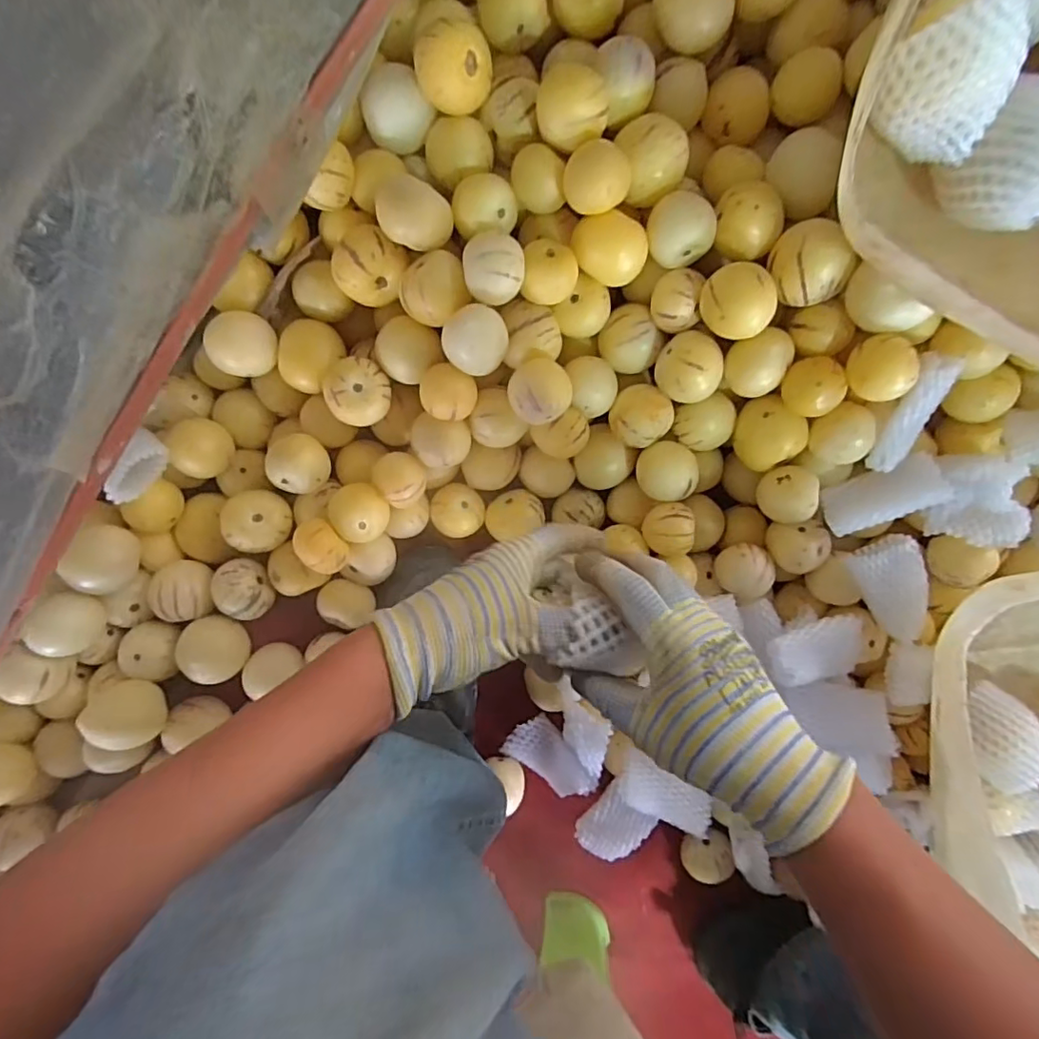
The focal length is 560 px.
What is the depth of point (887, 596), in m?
0.450
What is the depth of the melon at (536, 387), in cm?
43.6
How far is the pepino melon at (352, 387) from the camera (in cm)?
44.9
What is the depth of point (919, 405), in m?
0.404
